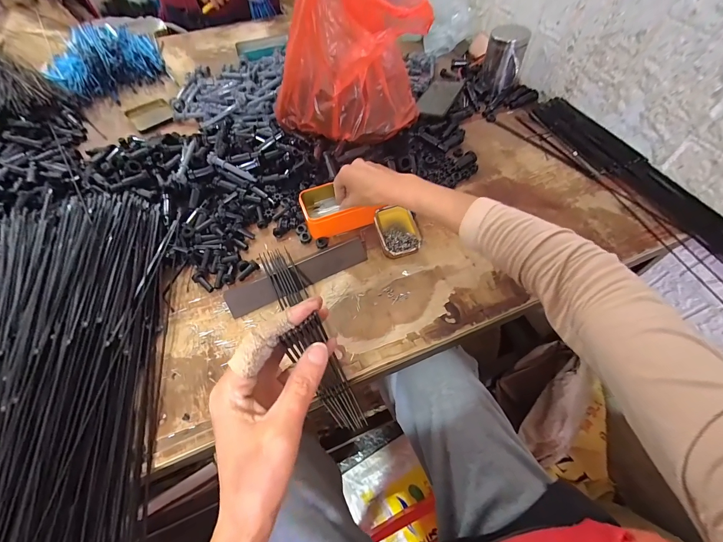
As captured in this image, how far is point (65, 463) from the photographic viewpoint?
13.89 inches

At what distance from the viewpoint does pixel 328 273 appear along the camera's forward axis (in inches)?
20.05

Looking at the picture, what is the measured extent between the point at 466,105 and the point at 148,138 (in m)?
0.69

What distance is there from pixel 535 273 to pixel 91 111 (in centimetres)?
98.4

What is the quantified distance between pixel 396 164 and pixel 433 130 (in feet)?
0.43

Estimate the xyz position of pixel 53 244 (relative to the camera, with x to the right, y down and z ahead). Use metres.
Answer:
(-0.446, -0.038, 0.476)

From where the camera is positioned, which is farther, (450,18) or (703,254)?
(450,18)

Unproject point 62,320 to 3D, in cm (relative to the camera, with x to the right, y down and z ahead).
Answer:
(-38.0, 6.3, 41.7)

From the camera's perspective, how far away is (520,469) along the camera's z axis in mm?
440

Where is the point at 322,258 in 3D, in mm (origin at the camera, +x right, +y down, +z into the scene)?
(-60, -19, 505)

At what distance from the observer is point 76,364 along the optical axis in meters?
0.40

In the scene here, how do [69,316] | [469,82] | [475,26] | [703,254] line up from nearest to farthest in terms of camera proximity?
1. [69,316]
2. [703,254]
3. [469,82]
4. [475,26]

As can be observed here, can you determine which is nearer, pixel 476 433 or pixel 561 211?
pixel 476 433

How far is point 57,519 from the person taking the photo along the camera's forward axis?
32.7 cm

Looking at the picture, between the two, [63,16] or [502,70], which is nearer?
[502,70]

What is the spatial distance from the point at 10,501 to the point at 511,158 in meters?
0.84

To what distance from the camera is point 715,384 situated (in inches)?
8.49

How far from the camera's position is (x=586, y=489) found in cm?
81.8

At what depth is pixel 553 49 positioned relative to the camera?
0.64 metres

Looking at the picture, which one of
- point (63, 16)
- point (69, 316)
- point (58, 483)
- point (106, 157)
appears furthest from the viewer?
point (63, 16)

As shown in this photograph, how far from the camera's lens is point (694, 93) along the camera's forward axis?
1.537 feet

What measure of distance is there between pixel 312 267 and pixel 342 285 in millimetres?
55

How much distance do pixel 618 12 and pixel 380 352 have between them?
653 mm
